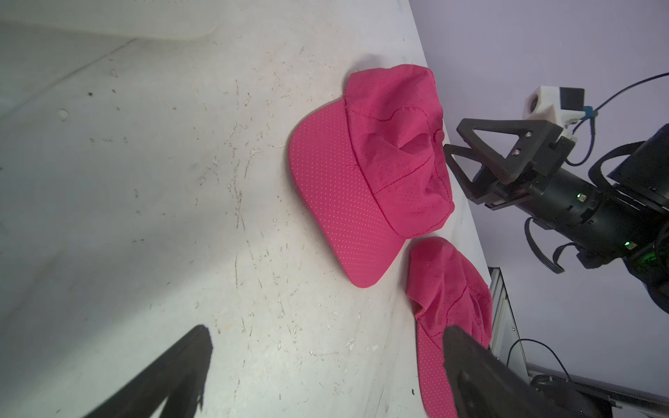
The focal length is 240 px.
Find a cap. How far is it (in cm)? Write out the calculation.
Location: (366, 154)
Edge pixels: (344, 95), (423, 234)
Span in pixels = √((423 − 344)² + (234 − 95)²) = 160 px
True span ≈ 17.4 cm
Depth = focal length × true span / span in pixels = 240 × 17.4 / 160 = 26.1 cm
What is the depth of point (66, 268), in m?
0.11
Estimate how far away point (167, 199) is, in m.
0.14
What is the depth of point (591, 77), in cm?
39.1
